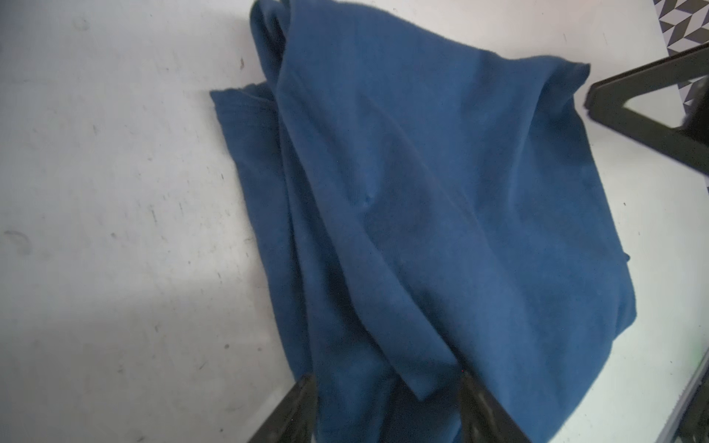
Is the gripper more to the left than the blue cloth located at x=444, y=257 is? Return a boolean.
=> true
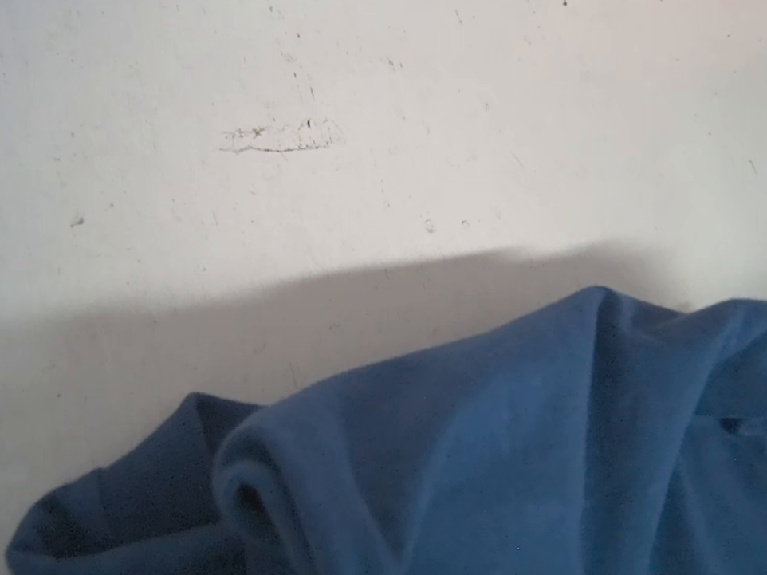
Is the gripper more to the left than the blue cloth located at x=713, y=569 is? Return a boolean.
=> true
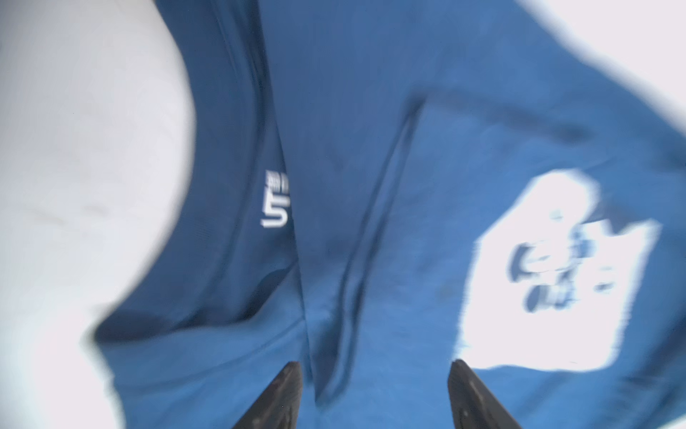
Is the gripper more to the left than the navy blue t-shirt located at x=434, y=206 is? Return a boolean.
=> true
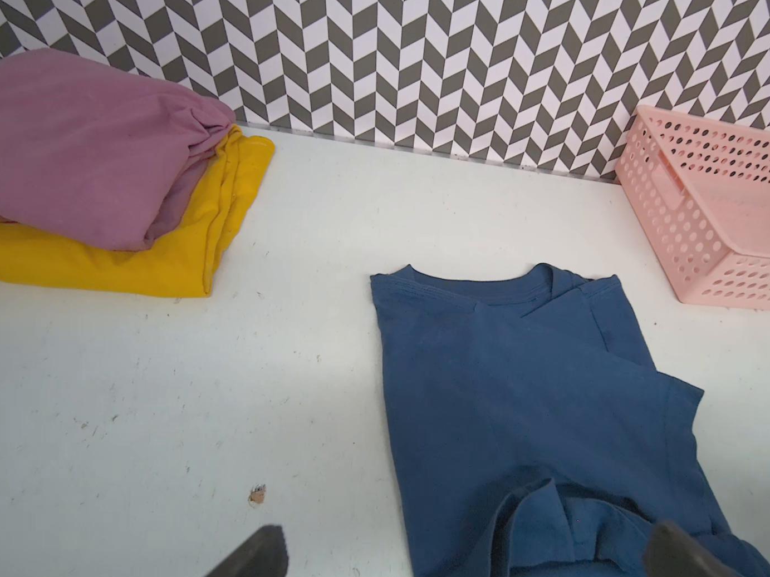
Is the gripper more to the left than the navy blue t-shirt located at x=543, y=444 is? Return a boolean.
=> true
